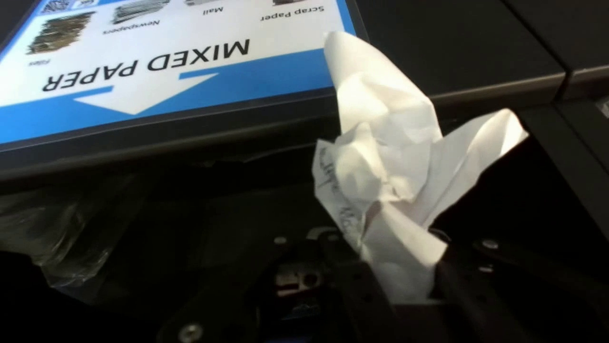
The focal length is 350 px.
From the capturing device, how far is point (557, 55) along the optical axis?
0.623 feet

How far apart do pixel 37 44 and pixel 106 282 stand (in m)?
0.24

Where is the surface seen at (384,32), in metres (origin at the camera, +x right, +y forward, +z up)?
(0.050, 0.224, 0.091)

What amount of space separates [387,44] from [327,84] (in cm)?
5.0

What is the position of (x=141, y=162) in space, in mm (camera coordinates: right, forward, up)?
(-93, 198, 6)

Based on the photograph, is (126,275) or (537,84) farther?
(126,275)

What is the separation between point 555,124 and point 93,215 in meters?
0.38

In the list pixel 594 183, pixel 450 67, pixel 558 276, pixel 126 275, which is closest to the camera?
pixel 558 276

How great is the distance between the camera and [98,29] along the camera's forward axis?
283 mm

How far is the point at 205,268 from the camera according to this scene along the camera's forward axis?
551mm

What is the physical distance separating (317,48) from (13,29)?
0.28 m

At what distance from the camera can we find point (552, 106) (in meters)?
0.19

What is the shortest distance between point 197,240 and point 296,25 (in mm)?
419

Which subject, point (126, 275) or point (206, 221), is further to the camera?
point (206, 221)

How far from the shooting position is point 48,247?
313 millimetres

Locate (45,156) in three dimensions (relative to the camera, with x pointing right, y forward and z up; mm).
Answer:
(-149, 200, 10)

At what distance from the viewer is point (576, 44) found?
19.2cm

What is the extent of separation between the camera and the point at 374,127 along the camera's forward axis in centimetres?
14.3

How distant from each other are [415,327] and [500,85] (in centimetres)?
15.0

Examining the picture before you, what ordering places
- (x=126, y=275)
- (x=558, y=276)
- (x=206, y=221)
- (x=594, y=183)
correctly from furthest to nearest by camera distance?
(x=206, y=221) > (x=126, y=275) > (x=594, y=183) > (x=558, y=276)

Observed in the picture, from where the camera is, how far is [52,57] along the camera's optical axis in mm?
266

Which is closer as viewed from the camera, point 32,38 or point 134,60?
point 134,60

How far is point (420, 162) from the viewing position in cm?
13.4
